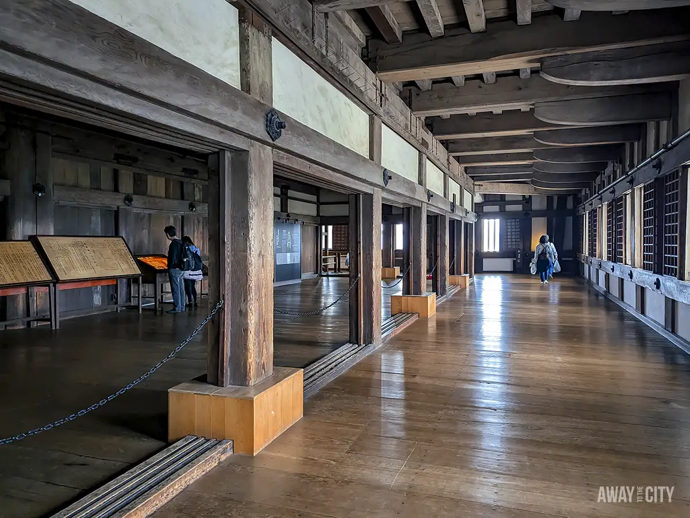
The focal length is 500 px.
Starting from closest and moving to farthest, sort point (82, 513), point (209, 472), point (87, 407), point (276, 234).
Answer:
point (82, 513)
point (209, 472)
point (87, 407)
point (276, 234)

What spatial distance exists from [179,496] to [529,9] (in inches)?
164

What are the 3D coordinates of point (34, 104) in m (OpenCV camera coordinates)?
(-1.17, -0.58, 1.87)

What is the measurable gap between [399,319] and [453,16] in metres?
3.86

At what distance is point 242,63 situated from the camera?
283cm

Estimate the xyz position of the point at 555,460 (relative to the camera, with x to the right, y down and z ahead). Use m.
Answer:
(1.10, 1.04, 2.59)

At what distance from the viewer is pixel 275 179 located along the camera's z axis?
12039mm

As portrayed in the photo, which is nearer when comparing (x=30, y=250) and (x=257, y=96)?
(x=257, y=96)

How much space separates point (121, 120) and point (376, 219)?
11.0ft

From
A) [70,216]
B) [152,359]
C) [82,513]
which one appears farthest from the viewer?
[70,216]

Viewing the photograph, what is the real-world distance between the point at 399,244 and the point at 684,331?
45.2 feet

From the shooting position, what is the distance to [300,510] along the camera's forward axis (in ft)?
6.93

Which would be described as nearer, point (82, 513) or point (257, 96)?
point (82, 513)

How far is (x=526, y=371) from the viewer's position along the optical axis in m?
4.39

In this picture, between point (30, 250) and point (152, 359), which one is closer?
point (152, 359)

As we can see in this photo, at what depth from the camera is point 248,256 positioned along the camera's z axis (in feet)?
9.38

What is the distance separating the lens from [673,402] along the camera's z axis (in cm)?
353

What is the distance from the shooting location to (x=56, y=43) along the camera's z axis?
1.72 meters

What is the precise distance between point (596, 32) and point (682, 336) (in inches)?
135

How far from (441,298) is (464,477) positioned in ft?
24.3

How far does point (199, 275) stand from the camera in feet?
27.3

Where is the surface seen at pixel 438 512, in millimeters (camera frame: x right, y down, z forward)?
(393, 1066, 2096)

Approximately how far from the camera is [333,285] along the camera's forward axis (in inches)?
504
